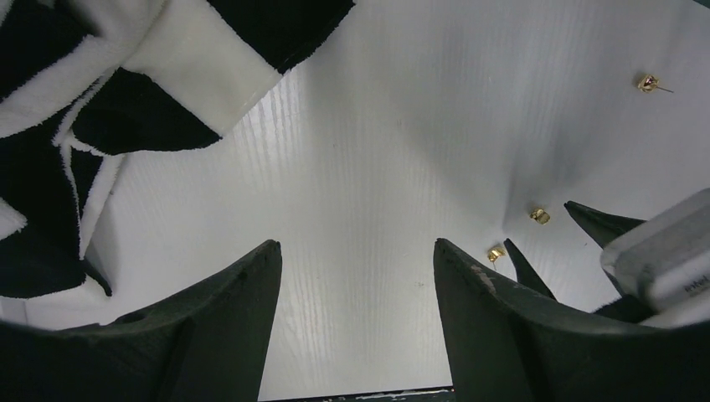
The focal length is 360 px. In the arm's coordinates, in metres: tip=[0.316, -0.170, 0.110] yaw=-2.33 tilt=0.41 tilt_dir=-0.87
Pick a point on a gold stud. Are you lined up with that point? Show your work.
Gold stud: pixel (538, 215)
Spot straight below the gripper: (349, 159)
Error right in the image ~ 0.140 m
Error up in the image ~ -0.047 m
Image right, in the arm's axes = (cos(yaw), sin(yaw)) = (cos(-2.33), sin(-2.33)) = (-0.688, -0.725)
Image up, in the arm's axes = (-sin(yaw), cos(yaw)) = (0.725, -0.688)
Move = error right * image right + error up * image up = 0.140 * (-0.688, -0.725) + (-0.047) * (0.725, -0.688) = (-0.130, -0.069) m
Goal = tip + move = (0.316, -0.170) + (-0.130, -0.069) = (0.186, -0.239) m
Distance to move = sqrt((-0.130)**2 + (-0.069)**2) = 0.147 m
Lined up (within 0.02 m)? 0.147 >= 0.02, so no
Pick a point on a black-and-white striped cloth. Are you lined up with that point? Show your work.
Black-and-white striped cloth: pixel (134, 74)
Spot straight below the gripper: (349, 159)
Error right in the image ~ -0.110 m
Error up in the image ~ 0.059 m
Image right, in the arm's axes = (cos(yaw), sin(yaw)) = (cos(-2.33), sin(-2.33)) = (-0.688, -0.725)
Image up, in the arm's axes = (-sin(yaw), cos(yaw)) = (0.725, -0.688)
Move = error right * image right + error up * image up = -0.110 * (-0.688, -0.725) + 0.059 * (0.725, -0.688) = (0.118, 0.039) m
Goal = tip + move = (0.316, -0.170) + (0.118, 0.039) = (0.434, -0.131) m
Distance to move = sqrt(0.118**2 + 0.039**2) = 0.124 m
Lined up (within 0.02 m)? 0.124 >= 0.02, so no
